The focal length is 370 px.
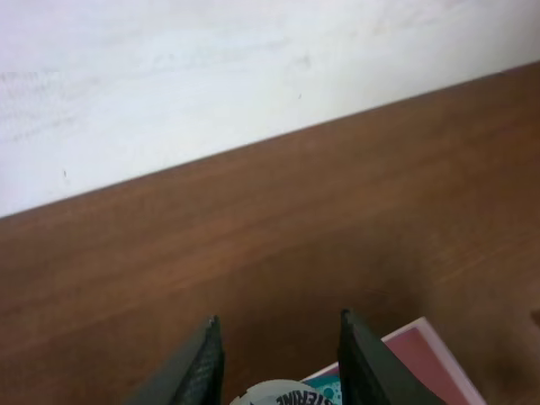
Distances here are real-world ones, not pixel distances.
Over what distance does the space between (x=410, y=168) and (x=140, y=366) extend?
350mm

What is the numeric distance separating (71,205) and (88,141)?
0.266 ft

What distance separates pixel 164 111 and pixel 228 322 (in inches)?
8.27

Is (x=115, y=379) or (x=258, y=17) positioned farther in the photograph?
(x=258, y=17)

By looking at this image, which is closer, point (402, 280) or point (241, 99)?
point (402, 280)

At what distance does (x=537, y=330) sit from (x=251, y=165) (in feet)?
1.072

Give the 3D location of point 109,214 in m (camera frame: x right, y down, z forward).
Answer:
(-0.167, 0.012, 0.386)

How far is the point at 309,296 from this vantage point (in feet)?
1.098

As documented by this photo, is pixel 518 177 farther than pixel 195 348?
Yes

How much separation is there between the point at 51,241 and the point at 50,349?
0.108 m

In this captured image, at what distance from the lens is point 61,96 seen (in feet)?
1.019

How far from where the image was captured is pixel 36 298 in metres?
0.332

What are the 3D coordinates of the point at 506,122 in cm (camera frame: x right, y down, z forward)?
(32.5, -11.0, 48.5)

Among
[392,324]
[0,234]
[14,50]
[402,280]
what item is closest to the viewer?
[14,50]

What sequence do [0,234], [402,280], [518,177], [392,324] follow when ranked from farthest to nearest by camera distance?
[518,177] > [0,234] > [402,280] > [392,324]

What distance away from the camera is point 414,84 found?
0.492 meters

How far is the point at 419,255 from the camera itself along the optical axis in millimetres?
361

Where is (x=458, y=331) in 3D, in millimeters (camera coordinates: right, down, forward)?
(168, 115, 317)

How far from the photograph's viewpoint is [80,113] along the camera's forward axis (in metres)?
0.329

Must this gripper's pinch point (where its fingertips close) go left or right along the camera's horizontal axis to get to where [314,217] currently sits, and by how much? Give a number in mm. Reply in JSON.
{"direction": "right", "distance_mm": 45}

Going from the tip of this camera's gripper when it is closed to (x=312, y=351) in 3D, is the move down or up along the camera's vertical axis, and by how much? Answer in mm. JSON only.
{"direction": "down", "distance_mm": 92}

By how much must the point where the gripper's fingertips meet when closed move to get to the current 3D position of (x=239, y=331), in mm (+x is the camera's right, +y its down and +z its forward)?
(-29, 77, 221)

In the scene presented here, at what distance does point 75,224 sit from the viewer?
379mm

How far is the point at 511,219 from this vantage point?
1.275 feet

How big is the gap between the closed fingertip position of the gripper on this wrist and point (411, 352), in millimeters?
170

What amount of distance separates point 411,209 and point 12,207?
16.37 inches

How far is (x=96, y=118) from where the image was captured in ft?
1.114
